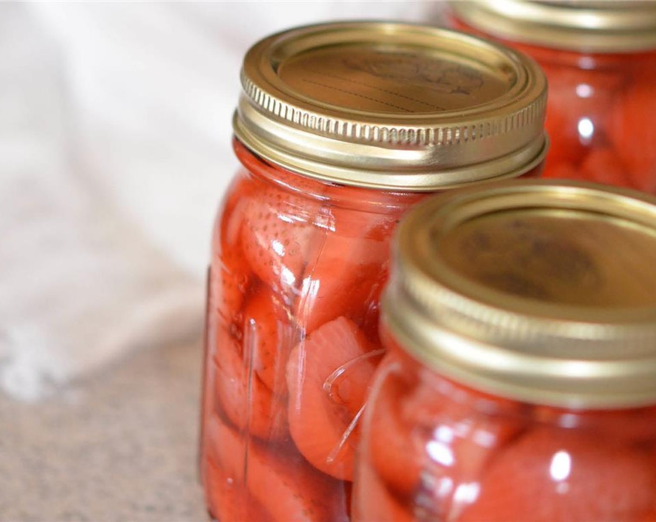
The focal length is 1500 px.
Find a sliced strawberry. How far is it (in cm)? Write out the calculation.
Location: (329, 394)
Edges: (323, 470), (337, 318)
Apparent size = √((337 − 323)² + (470 − 318)²) = 153 px
Actual size ≈ 3.6 cm
Depth = focal length × actual size / apparent size = 1500 × 3.6 / 153 = 35.3 cm
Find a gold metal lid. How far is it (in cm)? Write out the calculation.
Location: (390, 106)
Edges: (241, 96), (543, 117)
Apparent size = √((543 − 241)² + (117 − 96)²) = 303 px
Actual size ≈ 7.1 cm
Depth = focal length × actual size / apparent size = 1500 × 7.1 / 303 = 35.1 cm
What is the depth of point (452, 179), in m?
0.340
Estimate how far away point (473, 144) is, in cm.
33.8
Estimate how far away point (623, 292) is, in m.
0.298
